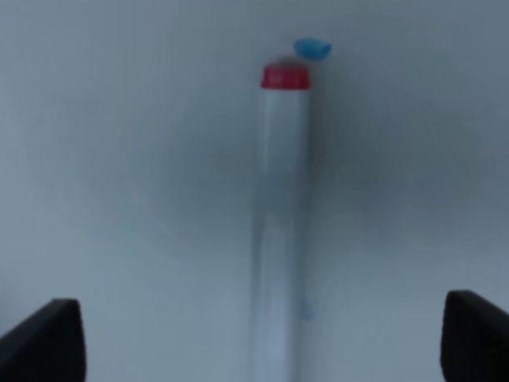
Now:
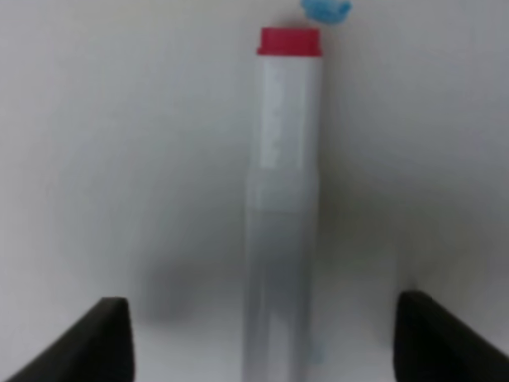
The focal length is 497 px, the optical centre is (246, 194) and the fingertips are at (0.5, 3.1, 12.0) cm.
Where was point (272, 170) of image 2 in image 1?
[271, 173]
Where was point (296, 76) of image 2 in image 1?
[290, 103]
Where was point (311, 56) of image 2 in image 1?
[302, 89]
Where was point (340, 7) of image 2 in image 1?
[324, 48]
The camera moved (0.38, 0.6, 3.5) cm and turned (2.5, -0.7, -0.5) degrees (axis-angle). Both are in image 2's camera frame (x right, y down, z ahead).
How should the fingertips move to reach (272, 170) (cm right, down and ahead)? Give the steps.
In image 1: (271, 173)
Lens distortion: small
With the camera's turn undone = (271, 173) rotated by (-2.5, 0.7, 0.5) degrees = (277, 195)
Shift in y = 195 − 170 = 25 px
Pixels from centre = 195 − 194 = 1 px
Depth = (focal length × move down − pixels from centre × move ahead) ÷ shift = (497 × 0.6 − 1 × 3.5) ÷ 25 = (298.2 − 3.5) ÷ 25 = 294.7 ÷ 25 = 11.8 cm
Right of the camera = (x − centre x) × depth ÷ focal length = (272 − 246) × 11.8 ÷ 497 = 0.6 cm
Down from the camera = (y − centre y) × depth ÷ focal length = (170 − 194) × 11.8 ÷ 497 = -0.6 cm
From the fingertips = (right, down, depth) − fingertips = (0.6, -0.6, 11.8) − (0.5, 3.1, 12.0) = (0.1, -3.7, -0.2) cm
Between the fingers? no
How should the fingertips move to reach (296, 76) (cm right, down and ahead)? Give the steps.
In image 1: (290, 103)
Lens distortion: small
With the camera's turn undone = (290, 103) rotated by (-2.5, 0.7, 0.5) degrees = (296, 126)
Shift in y = 126 − 76 = 50 px
Pixels from centre = 126 − 194 = -68 px
Depth = (focal length × move down − pixels from centre × move ahead) ÷ shift = (497 × 0.6 − (-68) × 3.5) ÷ 50 = (298.2 − (-238)) ÷ 50 = 536.2 ÷ 50 = 10.7 cm
Right of the camera = (x − centre x) × depth ÷ focal length = (296 − 246) × 10.7 ÷ 497 = 1.1 cm
Down from the camera = (y − centre y) × depth ÷ focal length = (76 − 194) × 10.7 ÷ 497 = -2.5 cm
From the fingertips = (right, down, depth) − fingertips = (1.1, -2.5, 10.7) − (0.5, 3.1, 12.0) = (0.6, -5.6, -1.3) cm
Between the fingers? no
